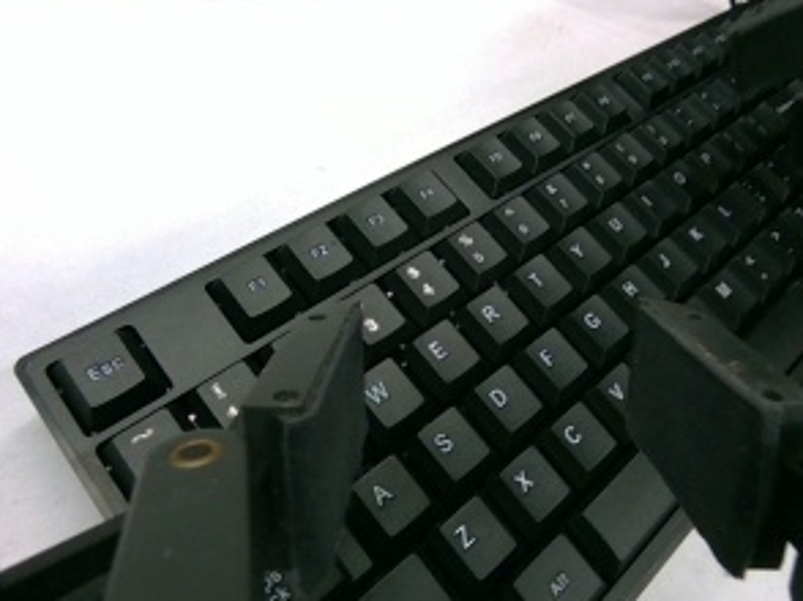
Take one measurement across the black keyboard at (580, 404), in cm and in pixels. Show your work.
Actual span ≈ 13.2 cm
Endpoints: (451, 146), (660, 564)
Span in the image = sqrt((660 - 451)^2 + (564 - 146)^2) = 467 px
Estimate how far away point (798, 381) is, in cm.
18.1
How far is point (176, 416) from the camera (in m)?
0.130
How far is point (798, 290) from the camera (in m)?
0.194
